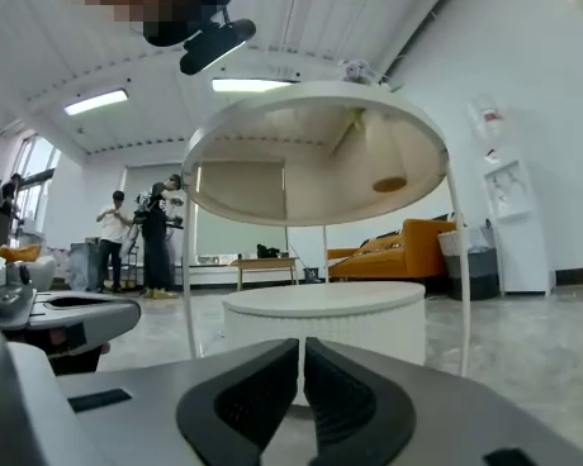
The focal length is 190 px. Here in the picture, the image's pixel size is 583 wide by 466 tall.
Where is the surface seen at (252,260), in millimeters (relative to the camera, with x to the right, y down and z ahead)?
(-458, 318, 2232)

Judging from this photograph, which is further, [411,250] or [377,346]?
[411,250]

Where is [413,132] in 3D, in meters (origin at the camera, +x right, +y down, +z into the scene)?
(0.172, -0.149, 0.230)

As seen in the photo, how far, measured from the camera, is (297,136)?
0.891 feet

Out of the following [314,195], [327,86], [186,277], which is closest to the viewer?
[327,86]

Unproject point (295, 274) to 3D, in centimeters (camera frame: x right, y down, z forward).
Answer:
(5.3, 52.4, 239.8)

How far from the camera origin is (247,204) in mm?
509

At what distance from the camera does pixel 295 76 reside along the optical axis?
6.260 feet

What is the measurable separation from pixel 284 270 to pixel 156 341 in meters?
2.212

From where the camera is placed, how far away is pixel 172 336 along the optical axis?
0.646 m

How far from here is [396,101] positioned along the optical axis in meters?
0.189

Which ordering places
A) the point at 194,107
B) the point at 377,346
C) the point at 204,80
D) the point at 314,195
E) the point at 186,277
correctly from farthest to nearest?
the point at 194,107, the point at 204,80, the point at 314,195, the point at 186,277, the point at 377,346

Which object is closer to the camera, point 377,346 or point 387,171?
point 377,346

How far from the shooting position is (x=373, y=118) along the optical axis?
0.217m

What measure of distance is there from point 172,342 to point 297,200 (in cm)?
65.8

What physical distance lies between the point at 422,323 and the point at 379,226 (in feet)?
6.795

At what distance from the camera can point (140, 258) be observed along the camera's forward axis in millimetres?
2556

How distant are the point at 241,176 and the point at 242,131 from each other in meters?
0.143

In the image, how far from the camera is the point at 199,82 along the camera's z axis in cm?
200.3

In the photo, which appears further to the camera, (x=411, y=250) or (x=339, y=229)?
(x=339, y=229)

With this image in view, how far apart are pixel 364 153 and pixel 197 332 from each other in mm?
839

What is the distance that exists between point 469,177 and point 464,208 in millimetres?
236

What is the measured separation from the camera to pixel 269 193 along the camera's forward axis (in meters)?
0.469
